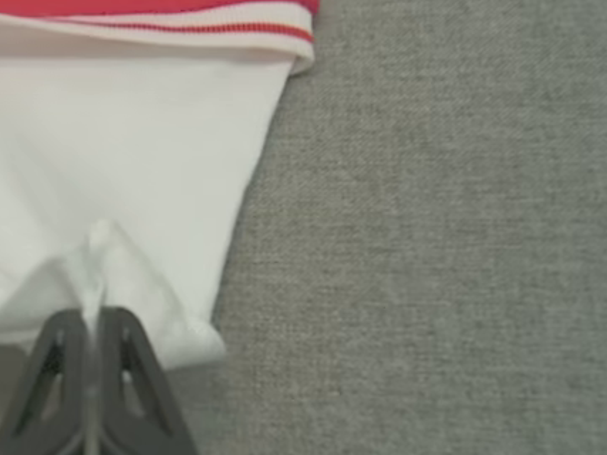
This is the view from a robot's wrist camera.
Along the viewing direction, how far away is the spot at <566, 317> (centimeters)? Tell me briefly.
Maybe 15 centimetres.
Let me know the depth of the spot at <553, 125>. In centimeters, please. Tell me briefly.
Roughly 17 centimetres from the viewpoint.
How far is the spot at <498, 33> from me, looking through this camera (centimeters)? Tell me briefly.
18 centimetres, roughly.
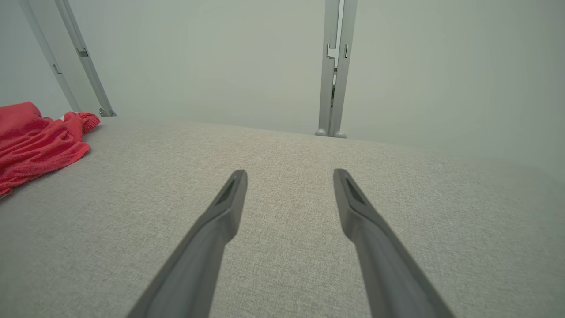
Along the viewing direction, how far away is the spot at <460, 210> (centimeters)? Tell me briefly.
Maybe 25 centimetres.
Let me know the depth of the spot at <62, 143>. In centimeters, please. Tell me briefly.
Roughly 34 centimetres from the viewpoint.
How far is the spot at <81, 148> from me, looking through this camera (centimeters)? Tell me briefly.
37 centimetres, roughly.
